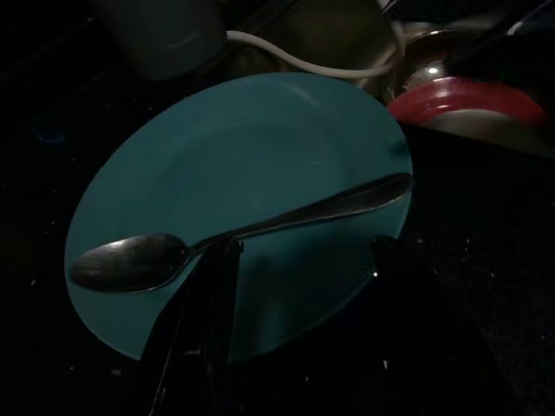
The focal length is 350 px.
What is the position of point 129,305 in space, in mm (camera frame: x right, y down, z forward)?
(-83, 55, 193)

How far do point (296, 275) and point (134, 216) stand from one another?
13.2 centimetres

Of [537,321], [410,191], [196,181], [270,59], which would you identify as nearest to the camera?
[537,321]

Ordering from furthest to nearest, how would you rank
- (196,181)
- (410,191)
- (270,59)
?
1. (270,59)
2. (196,181)
3. (410,191)

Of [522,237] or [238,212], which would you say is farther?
[238,212]

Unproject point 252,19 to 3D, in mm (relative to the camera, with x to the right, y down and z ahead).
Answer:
(-37, -246, 469)

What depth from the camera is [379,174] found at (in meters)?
0.201

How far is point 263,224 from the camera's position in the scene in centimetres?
20.5

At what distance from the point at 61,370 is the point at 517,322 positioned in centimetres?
22.2

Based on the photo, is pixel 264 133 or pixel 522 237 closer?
pixel 522 237

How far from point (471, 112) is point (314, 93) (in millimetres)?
324

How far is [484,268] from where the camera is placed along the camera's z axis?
0.159 meters

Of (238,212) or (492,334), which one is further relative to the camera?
(238,212)

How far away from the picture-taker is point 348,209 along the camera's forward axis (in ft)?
0.626

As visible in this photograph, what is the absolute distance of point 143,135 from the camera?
0.946 ft

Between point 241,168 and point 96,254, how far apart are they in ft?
0.354

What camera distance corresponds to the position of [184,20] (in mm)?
340

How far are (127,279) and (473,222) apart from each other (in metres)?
0.191

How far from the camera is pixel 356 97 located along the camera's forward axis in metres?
0.237

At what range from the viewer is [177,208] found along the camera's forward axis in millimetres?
241

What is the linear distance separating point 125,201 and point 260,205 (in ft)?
0.348

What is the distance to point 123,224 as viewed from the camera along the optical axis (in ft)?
0.793

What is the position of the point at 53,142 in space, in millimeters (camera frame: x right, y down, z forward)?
(-243, -67, 377)
